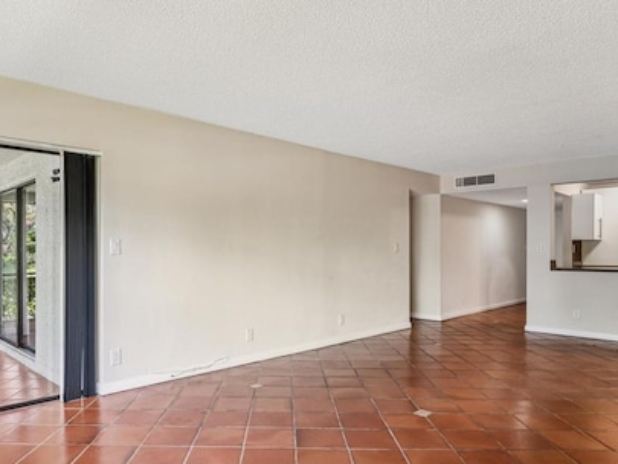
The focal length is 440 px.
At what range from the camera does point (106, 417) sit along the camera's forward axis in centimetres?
294

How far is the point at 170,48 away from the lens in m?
2.55

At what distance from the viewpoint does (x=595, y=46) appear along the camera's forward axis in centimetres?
277

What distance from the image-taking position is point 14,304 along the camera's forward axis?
13.1ft

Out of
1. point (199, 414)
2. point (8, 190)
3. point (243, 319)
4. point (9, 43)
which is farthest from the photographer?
point (243, 319)

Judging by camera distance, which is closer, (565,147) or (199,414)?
(199,414)

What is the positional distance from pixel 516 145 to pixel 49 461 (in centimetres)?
543

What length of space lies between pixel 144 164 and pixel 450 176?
5.10 m

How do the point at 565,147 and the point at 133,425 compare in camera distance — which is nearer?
the point at 133,425

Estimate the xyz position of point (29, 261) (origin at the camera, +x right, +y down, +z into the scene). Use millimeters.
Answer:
(-2582, 276, 3771)

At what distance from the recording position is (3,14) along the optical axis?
2113 mm

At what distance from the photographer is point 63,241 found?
323cm

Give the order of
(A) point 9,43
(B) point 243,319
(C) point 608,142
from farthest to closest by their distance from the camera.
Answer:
(C) point 608,142 > (B) point 243,319 > (A) point 9,43

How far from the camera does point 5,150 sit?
10.2ft

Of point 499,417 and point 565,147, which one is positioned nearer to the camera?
point 499,417

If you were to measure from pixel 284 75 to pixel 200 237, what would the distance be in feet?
5.66

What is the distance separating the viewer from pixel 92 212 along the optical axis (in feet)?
11.0

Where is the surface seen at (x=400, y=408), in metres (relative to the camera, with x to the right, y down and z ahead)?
(0.67, 1.32, 3.31)

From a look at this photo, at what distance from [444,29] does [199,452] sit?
2762 millimetres

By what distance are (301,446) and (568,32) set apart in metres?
2.80

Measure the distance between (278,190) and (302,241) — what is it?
2.21ft

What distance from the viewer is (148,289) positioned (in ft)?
11.9

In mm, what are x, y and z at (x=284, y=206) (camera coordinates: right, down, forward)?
(-291, -275, 4830)
